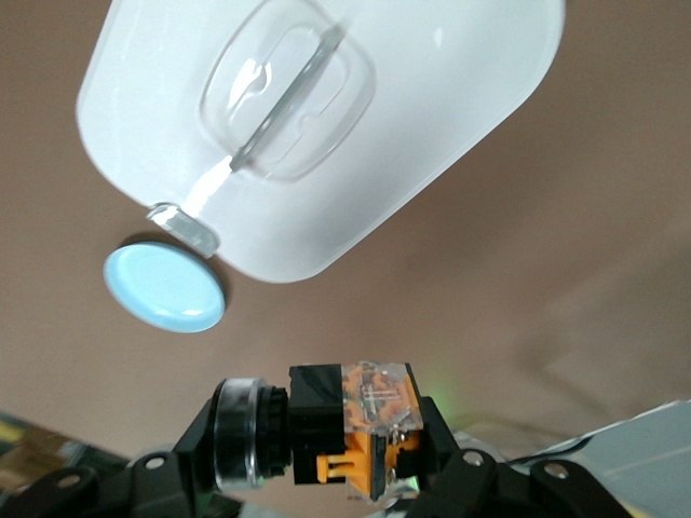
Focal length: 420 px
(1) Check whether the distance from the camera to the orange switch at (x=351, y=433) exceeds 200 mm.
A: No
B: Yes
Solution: A
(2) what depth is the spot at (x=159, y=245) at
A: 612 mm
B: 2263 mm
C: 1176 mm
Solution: A
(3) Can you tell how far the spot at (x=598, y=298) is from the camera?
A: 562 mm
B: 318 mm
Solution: A
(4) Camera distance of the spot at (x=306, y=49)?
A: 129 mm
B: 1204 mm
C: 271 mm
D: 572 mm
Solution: C
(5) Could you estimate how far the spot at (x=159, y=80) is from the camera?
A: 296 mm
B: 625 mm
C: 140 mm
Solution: A
